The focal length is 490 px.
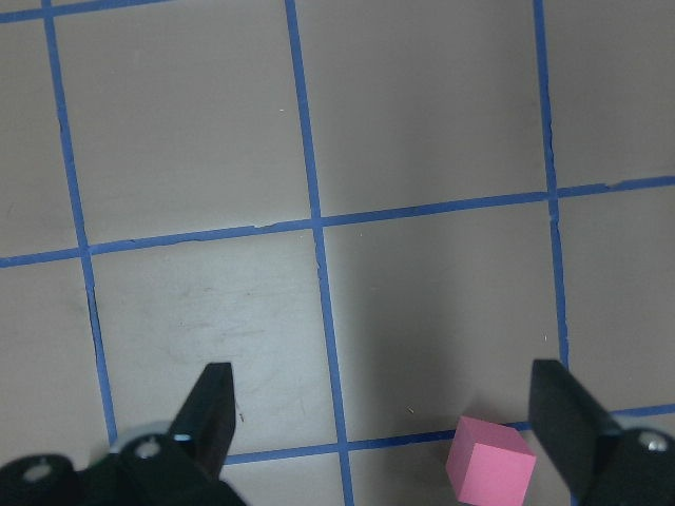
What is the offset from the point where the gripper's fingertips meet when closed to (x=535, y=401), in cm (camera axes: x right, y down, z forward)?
(4.3, 0.4, -1.8)

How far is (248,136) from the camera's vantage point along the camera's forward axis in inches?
19.25

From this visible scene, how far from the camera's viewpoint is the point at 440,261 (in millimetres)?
500

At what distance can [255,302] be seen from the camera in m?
0.503

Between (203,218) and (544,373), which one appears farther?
(203,218)

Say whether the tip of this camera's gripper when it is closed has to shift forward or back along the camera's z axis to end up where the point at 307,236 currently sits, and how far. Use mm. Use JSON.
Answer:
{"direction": "forward", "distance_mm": 338}

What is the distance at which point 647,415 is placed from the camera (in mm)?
514

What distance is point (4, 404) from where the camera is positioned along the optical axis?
1.674ft

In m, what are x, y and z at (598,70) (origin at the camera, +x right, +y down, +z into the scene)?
(0.249, -0.179, 0.485)

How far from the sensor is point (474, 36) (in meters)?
0.482

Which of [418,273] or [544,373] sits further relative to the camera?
[418,273]

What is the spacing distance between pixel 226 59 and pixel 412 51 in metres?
0.183

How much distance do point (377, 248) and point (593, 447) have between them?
39.5 cm

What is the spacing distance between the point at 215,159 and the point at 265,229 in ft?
0.277

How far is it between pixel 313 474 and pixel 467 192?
334 mm

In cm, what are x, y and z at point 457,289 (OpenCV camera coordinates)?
(11.3, 3.9, 50.2)

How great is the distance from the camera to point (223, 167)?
0.491 m

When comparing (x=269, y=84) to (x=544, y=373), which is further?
(x=269, y=84)

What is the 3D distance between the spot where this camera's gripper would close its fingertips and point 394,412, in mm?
378

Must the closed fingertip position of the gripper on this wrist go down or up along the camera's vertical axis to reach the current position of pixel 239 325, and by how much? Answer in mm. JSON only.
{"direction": "down", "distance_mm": 37}

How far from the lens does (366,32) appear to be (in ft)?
1.578

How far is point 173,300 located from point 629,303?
0.466 m

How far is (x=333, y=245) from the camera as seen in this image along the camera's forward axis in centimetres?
49.8

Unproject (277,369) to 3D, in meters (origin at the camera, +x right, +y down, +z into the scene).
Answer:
(-0.070, 0.122, 0.509)

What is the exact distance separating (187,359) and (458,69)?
400 mm
